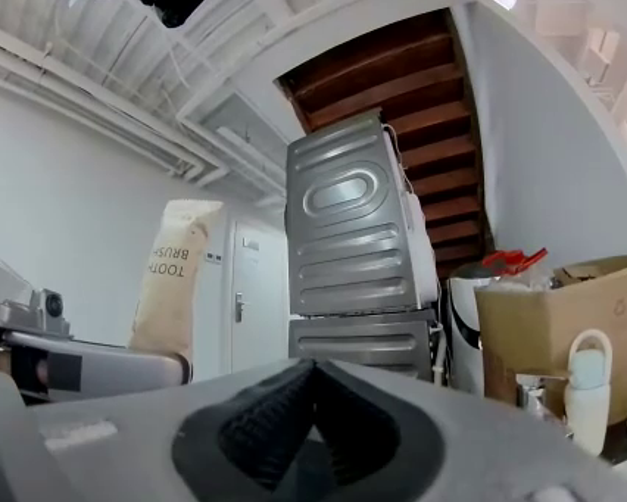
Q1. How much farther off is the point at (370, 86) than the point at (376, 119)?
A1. Roughly 1.8 ft farther from the camera.

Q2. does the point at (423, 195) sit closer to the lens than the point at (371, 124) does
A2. Nope

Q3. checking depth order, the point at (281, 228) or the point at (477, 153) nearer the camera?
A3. The closer one is the point at (477, 153).

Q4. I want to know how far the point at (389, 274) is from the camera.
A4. Its depth is about 2.3 ft.

